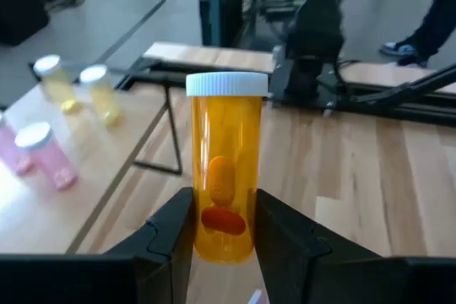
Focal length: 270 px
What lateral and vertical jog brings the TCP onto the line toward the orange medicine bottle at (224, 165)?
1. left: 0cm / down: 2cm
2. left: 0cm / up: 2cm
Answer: 2. left: 0cm / up: 2cm
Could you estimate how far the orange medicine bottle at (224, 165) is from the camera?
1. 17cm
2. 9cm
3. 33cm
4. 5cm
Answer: 2. 9cm
